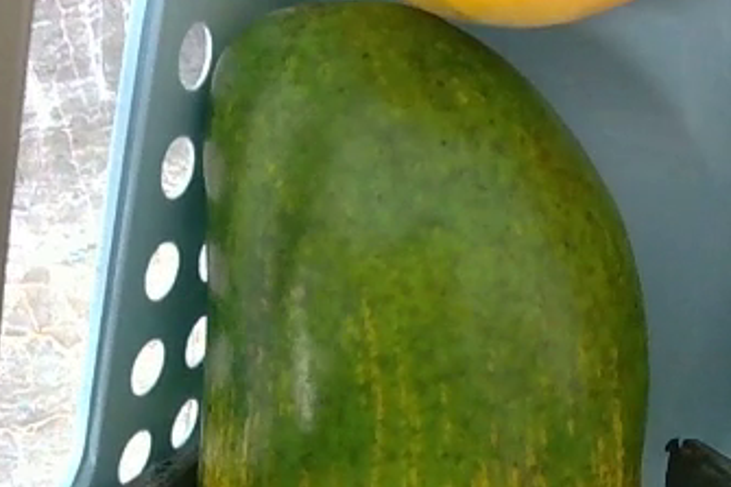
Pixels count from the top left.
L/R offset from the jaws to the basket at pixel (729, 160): 4.7 centimeters right
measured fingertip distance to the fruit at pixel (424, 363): 5.2 centimeters
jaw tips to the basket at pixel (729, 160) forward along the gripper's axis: 3.2 centimeters
